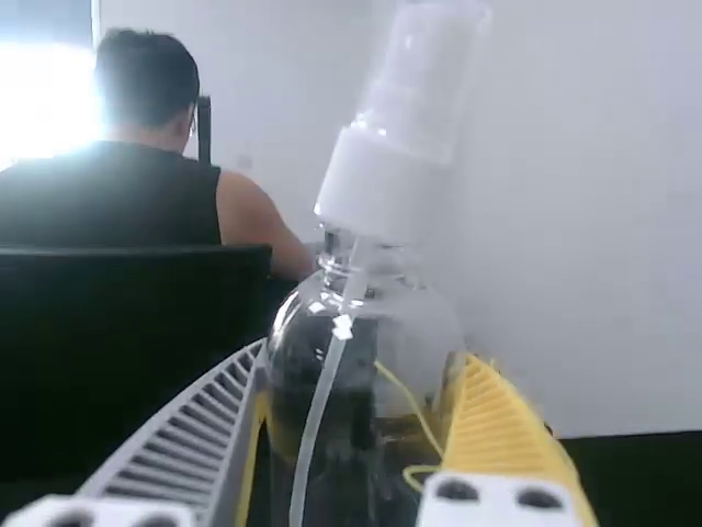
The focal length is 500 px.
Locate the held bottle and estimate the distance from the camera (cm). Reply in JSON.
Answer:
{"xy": [361, 384], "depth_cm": 10.4}

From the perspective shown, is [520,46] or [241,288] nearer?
[241,288]

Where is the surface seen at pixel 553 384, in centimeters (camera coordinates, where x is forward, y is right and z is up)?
(121.8, 52.2, -31.2)

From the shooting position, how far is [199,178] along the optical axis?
2.788 feet

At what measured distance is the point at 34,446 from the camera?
2.066 ft

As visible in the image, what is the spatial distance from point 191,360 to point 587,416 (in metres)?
0.886

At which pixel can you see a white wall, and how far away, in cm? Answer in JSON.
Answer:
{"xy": [592, 221], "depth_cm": 107.5}

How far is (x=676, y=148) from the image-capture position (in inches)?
35.03

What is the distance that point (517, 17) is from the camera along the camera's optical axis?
134.2 centimetres

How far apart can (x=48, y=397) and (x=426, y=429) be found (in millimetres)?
661

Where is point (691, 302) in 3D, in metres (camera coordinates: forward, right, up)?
(0.857, 0.605, -0.079)

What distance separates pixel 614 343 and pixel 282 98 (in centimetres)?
182.6

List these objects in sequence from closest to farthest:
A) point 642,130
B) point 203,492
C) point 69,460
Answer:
1. point 203,492
2. point 69,460
3. point 642,130

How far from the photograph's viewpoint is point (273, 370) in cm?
11.5

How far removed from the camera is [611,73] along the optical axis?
1.037 metres

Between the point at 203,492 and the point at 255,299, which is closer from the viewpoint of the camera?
the point at 203,492

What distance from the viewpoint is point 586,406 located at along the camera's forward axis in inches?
43.78

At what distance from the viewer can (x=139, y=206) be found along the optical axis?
79.1 centimetres

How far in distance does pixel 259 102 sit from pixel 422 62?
2407mm
